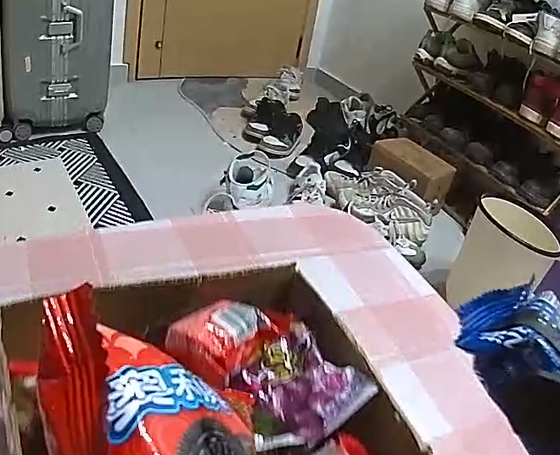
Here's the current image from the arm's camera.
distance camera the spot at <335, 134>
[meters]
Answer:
2.39
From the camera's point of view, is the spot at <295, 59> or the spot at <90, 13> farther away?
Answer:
spot at <295, 59>
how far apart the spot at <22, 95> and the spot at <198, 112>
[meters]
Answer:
0.99
